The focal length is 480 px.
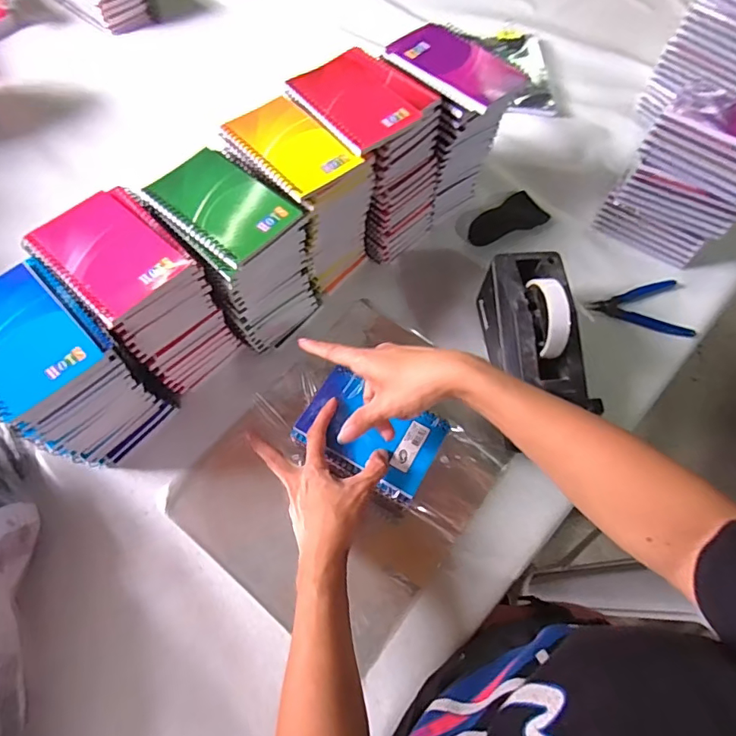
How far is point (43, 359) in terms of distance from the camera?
36.7cm

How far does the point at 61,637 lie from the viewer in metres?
0.402

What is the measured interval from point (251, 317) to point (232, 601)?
26.7cm

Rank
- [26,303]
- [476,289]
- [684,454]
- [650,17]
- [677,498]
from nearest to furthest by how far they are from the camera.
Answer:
1. [677,498]
2. [26,303]
3. [476,289]
4. [650,17]
5. [684,454]

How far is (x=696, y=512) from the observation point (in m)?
0.287

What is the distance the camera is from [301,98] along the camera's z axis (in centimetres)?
47.7

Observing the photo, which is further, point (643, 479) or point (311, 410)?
point (311, 410)

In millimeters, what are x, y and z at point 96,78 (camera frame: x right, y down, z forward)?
(-426, -454, 750)

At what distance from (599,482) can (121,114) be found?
0.808m

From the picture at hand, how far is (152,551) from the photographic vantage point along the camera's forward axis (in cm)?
44.4

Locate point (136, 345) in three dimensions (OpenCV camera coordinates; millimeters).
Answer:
(-208, -20, 430)

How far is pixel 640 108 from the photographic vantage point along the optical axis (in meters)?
0.748

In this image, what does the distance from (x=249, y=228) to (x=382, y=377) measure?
17.6cm

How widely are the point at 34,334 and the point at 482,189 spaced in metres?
0.564

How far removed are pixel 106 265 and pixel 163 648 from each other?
0.328 metres

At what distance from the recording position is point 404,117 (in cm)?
46.4

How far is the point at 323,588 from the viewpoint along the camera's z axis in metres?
0.347

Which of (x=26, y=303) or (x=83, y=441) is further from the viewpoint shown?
(x=83, y=441)

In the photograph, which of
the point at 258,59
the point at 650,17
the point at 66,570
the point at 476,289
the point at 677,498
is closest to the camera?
the point at 677,498

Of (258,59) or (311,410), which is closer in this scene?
(311,410)

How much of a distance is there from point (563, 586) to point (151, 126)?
1.246m

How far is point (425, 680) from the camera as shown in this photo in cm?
40.1

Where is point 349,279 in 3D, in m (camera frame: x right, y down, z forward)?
(-0.024, -0.114, 0.613)
